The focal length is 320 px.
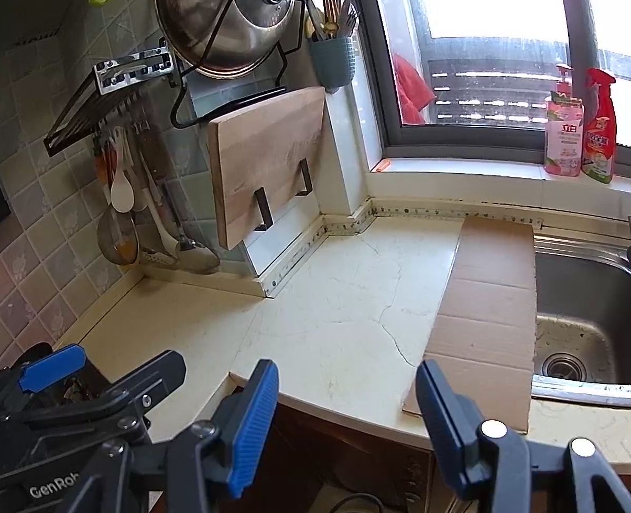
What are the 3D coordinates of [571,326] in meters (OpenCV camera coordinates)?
(0.603, 0.155, 0.567)

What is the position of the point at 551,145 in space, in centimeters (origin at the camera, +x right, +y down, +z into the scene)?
(52.1, -26.7, 55.0)

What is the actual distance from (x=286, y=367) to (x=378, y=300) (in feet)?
0.64

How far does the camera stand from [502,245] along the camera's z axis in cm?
57.2

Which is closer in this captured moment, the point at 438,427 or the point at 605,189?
the point at 438,427

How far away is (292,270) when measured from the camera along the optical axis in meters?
0.70

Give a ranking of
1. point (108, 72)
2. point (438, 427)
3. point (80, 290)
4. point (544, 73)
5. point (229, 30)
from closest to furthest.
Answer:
point (438, 427), point (108, 72), point (229, 30), point (544, 73), point (80, 290)

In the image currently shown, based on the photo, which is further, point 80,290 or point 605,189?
point 80,290

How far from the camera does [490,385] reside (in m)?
0.34

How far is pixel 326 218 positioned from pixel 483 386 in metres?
0.55

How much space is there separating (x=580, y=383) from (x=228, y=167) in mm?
588

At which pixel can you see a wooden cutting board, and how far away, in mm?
(267,158), 522 mm

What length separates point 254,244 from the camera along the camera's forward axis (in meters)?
0.62

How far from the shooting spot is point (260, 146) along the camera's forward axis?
48.8 cm

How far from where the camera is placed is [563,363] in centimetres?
51.4

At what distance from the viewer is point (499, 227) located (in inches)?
24.57

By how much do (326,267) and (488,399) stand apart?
1.391 feet

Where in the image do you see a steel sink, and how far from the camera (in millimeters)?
(592, 321), 532 millimeters

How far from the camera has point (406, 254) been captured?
643mm
